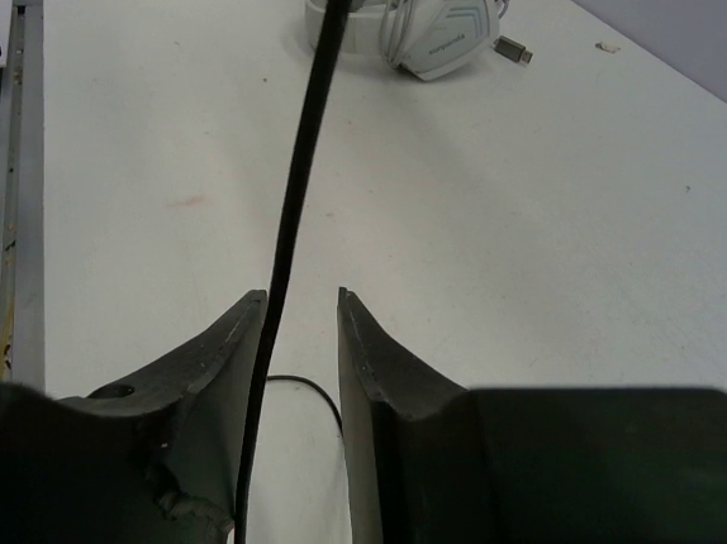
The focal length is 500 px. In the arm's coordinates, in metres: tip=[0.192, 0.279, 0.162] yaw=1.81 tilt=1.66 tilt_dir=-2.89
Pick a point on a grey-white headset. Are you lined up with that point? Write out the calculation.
Grey-white headset: at (423, 13)
Where the gripper would land if lowered vertically: (282, 477)
Error right in the picture ≈ 0.103 m
Error up in the picture ≈ 0.394 m
Picture right, in the arm's axes = (cos(yaw), sin(yaw)) = (cos(1.81), sin(1.81)) = (-0.237, 0.972)
Picture up, in the arm's axes = (-sin(yaw), cos(yaw)) = (-0.972, -0.237)
Move = error right · picture right + error up · picture up = 0.103 · (-0.237, 0.972) + 0.394 · (-0.972, -0.237) = (-0.407, 0.007) m
Target = tip + move = (0.192, 0.279) + (-0.407, 0.007) = (-0.215, 0.286) m
Distance to move = √((-0.407)² + 0.007²) = 0.407 m
Lined up (within 0.02 m)? 0.407 ≥ 0.02, so no
